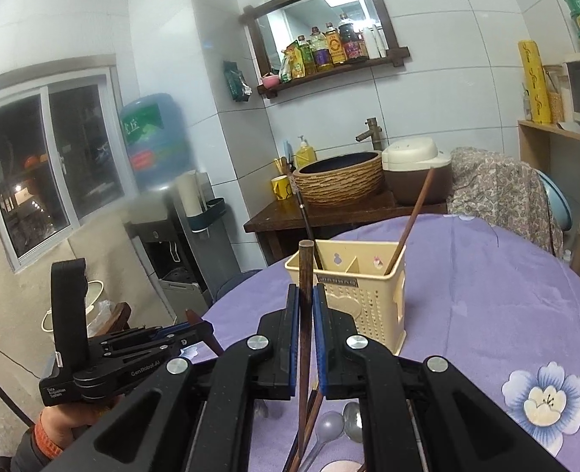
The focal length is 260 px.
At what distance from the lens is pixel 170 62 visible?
0.919m

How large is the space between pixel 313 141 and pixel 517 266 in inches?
43.88

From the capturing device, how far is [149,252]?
43.86 inches

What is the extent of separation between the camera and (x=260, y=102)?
4.075 feet

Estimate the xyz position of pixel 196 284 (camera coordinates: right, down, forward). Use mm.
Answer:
(-404, 211, 1059)

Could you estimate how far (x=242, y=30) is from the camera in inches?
42.62

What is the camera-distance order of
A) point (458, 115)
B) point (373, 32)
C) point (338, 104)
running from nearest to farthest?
point (373, 32), point (458, 115), point (338, 104)

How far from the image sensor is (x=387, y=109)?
104.7 cm

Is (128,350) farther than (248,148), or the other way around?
(248,148)

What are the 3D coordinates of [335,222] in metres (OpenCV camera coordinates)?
(0.160, -0.046, 0.903)

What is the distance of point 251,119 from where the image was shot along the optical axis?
117.3 centimetres

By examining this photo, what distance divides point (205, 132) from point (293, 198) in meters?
0.520

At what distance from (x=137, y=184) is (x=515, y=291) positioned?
1443mm

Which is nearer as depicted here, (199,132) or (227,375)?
(227,375)

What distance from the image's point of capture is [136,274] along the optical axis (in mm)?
1093

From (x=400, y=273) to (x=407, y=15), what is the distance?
122.9cm

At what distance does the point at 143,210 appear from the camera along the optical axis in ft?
3.225
